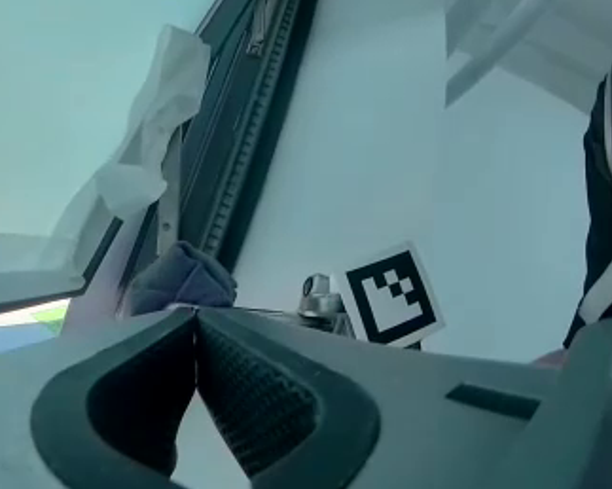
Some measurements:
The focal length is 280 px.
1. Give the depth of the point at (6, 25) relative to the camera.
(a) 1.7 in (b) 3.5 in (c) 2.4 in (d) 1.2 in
b
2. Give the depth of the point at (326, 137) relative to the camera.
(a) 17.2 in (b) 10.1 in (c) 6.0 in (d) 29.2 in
a
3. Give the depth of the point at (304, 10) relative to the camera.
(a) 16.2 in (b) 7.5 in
a
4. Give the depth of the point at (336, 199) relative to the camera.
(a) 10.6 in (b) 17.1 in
b
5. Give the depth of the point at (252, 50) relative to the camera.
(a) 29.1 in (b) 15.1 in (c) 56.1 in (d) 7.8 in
b
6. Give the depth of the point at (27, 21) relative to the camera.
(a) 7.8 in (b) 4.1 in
b
